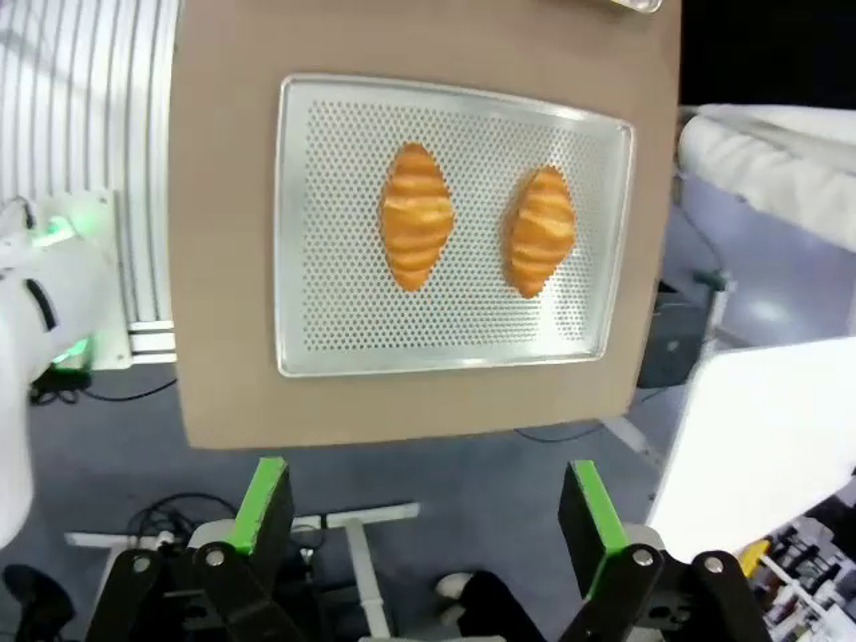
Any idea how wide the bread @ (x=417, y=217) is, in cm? about 6.9 cm
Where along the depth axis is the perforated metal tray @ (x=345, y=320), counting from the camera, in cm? about 51.2 cm
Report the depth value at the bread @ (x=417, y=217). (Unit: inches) about 17.7 in
